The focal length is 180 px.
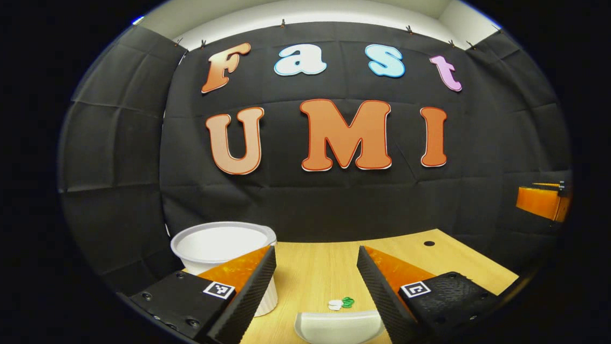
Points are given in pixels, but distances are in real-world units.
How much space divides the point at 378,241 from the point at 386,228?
0.07 meters

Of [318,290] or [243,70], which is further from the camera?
[243,70]

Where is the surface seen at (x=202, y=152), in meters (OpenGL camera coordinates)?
(-0.459, 0.096, -0.668)

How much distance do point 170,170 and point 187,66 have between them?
67.7cm

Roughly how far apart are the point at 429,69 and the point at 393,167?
2.076ft

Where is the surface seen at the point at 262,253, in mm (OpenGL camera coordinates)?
(-37, -78, -129)

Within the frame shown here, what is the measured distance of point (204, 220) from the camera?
68.5 cm

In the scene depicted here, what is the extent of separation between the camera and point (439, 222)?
1.987 ft

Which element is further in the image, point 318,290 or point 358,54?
point 358,54

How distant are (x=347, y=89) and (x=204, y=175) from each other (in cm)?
72.6

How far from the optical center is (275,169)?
649 mm

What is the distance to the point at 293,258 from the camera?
1.850 feet

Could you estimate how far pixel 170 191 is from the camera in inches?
26.06

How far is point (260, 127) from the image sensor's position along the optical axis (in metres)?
0.63

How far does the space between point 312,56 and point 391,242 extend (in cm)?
98.0

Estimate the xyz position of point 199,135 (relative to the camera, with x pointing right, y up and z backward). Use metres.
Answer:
(-0.484, 0.186, -0.662)

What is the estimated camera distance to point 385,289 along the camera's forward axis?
0.07m

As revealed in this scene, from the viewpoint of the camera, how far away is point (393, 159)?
2.044 feet

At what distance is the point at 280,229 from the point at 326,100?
61.6cm

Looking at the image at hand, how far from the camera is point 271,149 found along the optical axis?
2.106 ft
